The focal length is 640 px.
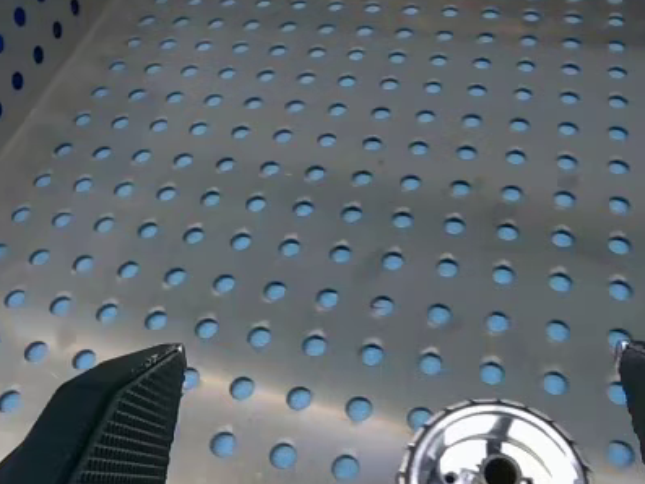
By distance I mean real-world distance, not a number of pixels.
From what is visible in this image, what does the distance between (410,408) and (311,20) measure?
0.635 feet

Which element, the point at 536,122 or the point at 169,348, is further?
the point at 536,122

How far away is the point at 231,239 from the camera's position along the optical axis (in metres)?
0.222

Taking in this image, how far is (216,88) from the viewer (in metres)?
0.275

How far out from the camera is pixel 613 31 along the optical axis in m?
0.275

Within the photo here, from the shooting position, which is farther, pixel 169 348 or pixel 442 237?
pixel 442 237

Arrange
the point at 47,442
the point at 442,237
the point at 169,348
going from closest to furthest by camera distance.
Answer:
the point at 47,442 < the point at 169,348 < the point at 442,237

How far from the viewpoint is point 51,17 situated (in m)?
0.283

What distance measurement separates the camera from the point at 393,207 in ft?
0.737

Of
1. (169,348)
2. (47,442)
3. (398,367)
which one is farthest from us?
(398,367)

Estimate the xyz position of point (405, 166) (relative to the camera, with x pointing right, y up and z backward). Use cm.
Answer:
(3.0, 2.7, -23.6)

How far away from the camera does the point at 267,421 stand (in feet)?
0.583

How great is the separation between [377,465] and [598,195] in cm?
12.1

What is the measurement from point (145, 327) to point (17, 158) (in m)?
0.103

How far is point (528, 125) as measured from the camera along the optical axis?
245mm

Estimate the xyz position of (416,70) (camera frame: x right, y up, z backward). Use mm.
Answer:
(39, 70, -270)

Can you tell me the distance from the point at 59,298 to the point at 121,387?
14.7cm

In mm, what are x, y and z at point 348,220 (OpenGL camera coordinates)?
(9, 7, -226)

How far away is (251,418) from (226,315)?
36 mm

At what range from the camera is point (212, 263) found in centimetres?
21.5

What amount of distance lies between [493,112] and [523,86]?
20 mm

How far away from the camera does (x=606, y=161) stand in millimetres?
229

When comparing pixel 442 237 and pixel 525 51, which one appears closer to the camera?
pixel 442 237
